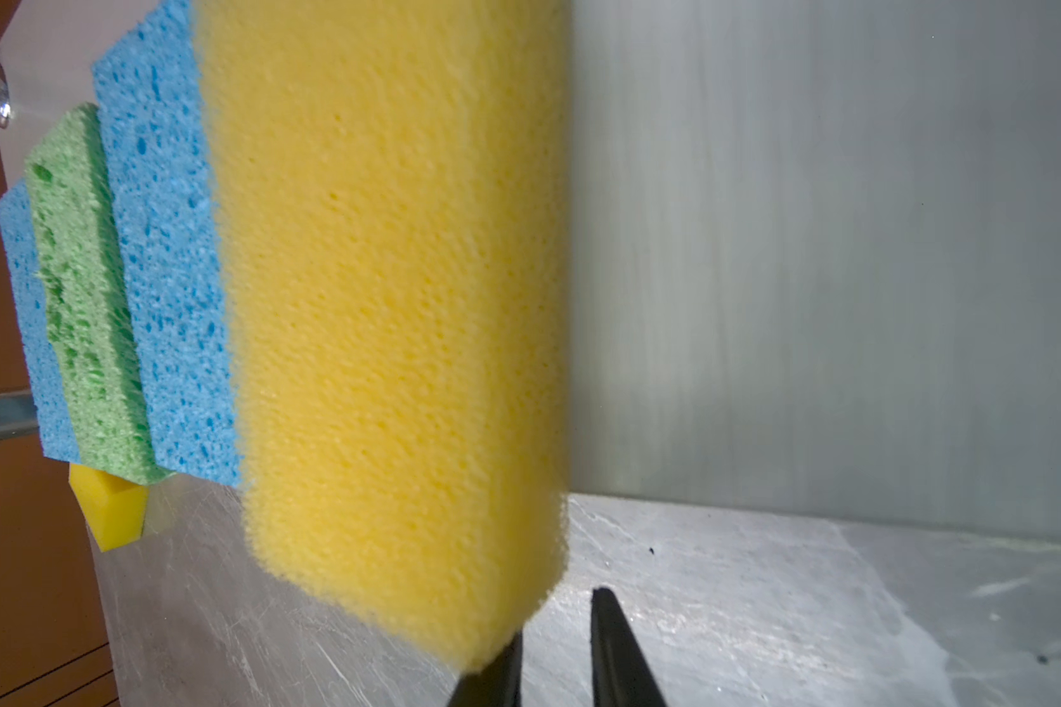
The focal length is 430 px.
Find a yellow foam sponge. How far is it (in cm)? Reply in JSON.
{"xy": [110, 499], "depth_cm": 35.1}
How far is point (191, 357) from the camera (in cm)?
12.2
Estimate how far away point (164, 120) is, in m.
0.11
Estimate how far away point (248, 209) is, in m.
0.08
